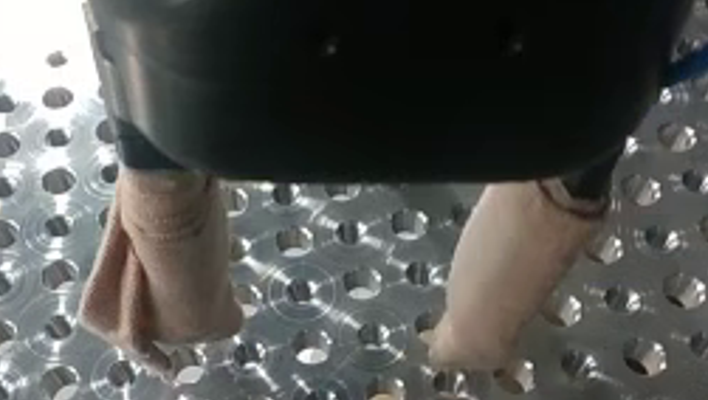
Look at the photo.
**How far does the camera sit from the spot at x=703, y=238 in millimeters?**
208 mm

**What's the depth to the spot at x=416, y=238 in millimeters?**
208 mm

**how far away is the spot at x=15, y=212 from the spot at x=652, y=122
Report lengths in millimeters.**
163 mm

**Based on this photo, what's the distance between the spot at x=416, y=238 and the spot at x=703, y=238 in millimeters?**
67 mm

**The spot at x=698, y=88 is how far from the camera in millimeters?**
235 mm

**So how far away from us is the spot at x=4, y=201 in this picture in millimeters?**
212 mm

**Tell me if the spot at x=652, y=122 is nearer to the camera than 100 mm. Write 1 for yes and 0 for no.**
0

**How far is the spot at x=418, y=204 from me, looking through this camera in millimeters?**
213 mm

